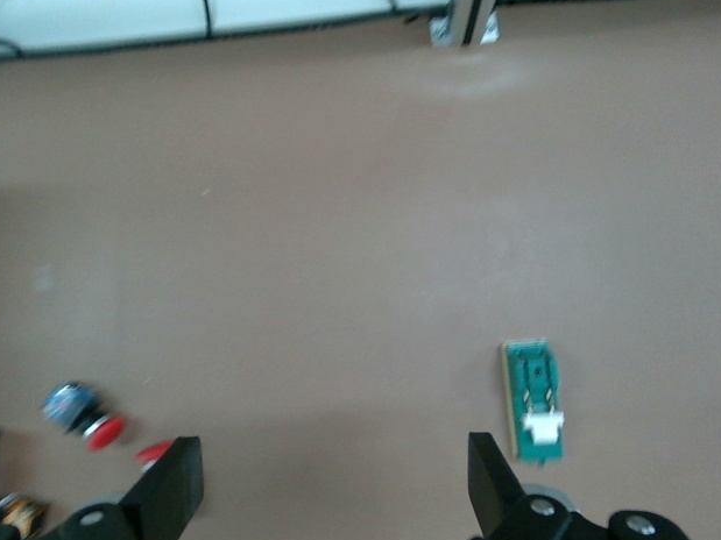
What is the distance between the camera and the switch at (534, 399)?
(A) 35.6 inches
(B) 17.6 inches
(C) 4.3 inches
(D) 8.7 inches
B
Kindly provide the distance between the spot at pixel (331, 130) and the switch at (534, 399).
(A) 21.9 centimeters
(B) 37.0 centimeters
B
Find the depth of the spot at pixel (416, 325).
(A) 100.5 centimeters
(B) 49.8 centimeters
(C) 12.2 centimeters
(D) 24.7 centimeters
B
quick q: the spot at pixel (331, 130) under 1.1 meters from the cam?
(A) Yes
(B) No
A
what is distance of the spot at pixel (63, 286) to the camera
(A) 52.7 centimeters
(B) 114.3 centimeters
A
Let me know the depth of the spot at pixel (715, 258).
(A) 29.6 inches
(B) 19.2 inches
B
